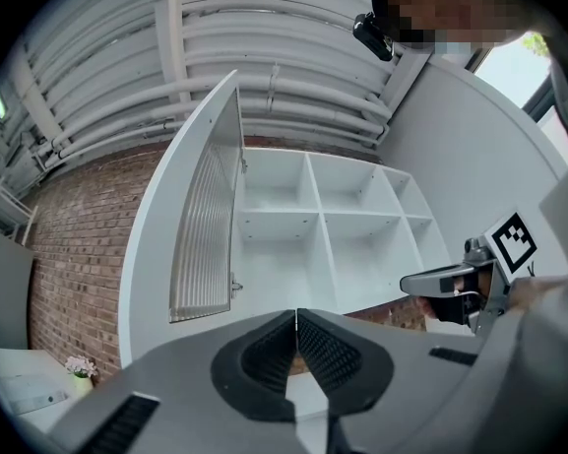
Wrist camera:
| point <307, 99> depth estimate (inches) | 44.2 |
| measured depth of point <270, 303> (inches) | 21.6 |
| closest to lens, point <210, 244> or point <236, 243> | point <210, 244> |
